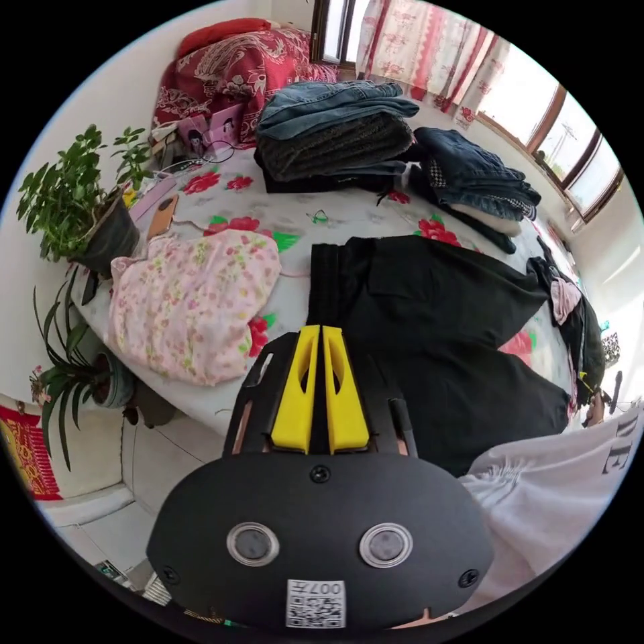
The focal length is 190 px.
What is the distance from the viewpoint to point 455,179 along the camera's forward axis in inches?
15.42

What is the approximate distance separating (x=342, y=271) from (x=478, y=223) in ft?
2.239

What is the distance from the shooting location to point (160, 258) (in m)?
0.335

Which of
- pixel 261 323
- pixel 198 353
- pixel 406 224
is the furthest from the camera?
pixel 406 224

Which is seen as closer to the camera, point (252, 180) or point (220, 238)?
point (220, 238)

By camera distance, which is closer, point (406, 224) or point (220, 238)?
point (220, 238)

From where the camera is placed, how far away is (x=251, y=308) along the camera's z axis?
0.333m

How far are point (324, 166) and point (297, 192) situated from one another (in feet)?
0.410

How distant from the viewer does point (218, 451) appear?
1007 mm

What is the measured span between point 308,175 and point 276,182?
104mm

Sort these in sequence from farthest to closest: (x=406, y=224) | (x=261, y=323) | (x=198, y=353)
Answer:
1. (x=406, y=224)
2. (x=261, y=323)
3. (x=198, y=353)

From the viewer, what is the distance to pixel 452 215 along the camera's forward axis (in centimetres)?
58.1

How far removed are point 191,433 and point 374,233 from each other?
1575 mm

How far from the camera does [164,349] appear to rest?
289 mm

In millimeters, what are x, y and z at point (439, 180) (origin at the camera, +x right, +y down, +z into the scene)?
(388, -497, 452)

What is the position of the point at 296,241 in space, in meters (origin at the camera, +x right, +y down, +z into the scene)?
(-0.076, -0.228, 0.465)

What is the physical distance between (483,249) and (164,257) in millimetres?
1042

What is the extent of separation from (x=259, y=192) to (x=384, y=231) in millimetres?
426

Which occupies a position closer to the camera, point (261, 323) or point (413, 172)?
point (261, 323)

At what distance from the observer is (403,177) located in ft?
2.071

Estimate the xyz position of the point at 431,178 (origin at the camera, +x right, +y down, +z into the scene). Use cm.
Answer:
(37.6, -52.5, 47.9)

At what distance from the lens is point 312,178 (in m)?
0.504

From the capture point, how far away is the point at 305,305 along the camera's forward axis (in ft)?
1.365
